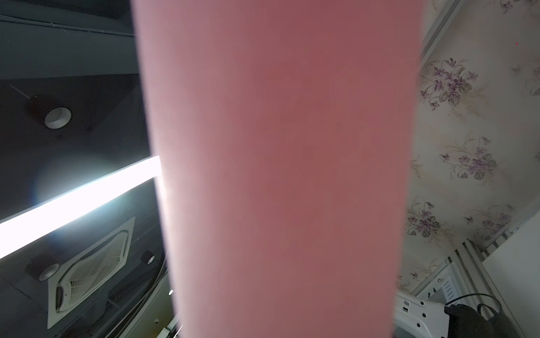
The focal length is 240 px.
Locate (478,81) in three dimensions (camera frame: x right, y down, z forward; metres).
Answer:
(0.496, -0.192, 0.516)

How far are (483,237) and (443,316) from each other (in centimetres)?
78.0

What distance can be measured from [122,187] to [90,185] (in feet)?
0.21

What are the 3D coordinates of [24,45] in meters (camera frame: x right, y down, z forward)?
(-1.476, -0.701, 1.570)

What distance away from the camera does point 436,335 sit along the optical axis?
81mm

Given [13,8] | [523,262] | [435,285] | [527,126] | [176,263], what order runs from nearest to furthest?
1. [176,263]
2. [523,262]
3. [527,126]
4. [435,285]
5. [13,8]

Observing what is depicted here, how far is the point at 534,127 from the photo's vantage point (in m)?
0.50

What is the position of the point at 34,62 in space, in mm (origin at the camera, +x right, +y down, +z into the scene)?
(-1485, -634, 1647)

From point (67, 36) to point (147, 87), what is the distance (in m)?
2.31

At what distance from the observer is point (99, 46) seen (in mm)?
1975

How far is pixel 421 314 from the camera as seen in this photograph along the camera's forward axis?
0.42 meters

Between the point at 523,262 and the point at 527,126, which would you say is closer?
the point at 523,262

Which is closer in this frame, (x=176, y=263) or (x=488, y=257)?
(x=176, y=263)

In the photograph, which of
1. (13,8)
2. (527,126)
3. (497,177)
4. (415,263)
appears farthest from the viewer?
(13,8)

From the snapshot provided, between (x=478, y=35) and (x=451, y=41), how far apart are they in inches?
2.15

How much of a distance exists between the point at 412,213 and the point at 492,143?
0.26 meters

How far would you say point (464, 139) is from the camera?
566mm

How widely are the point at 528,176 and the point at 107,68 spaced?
2.67 m

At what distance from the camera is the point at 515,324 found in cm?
43.3

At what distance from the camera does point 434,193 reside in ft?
2.09

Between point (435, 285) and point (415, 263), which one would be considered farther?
point (415, 263)

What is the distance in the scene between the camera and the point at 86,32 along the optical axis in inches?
72.54

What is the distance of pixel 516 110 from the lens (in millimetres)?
505
